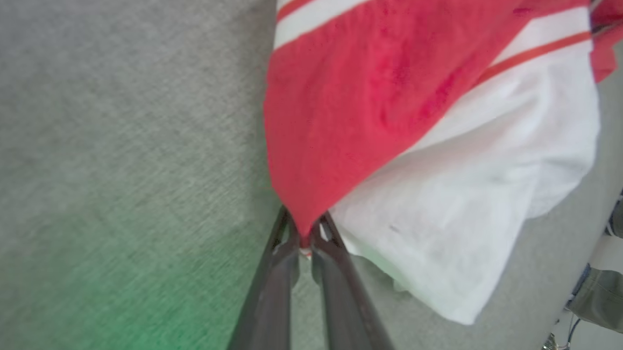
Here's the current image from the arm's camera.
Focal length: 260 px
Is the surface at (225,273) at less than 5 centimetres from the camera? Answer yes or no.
no

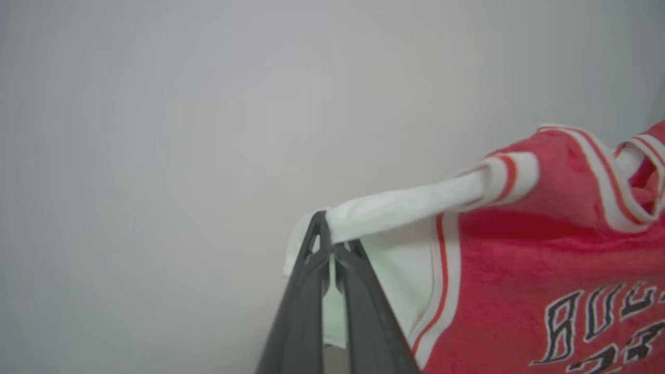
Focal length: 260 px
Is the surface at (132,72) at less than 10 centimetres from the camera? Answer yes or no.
no

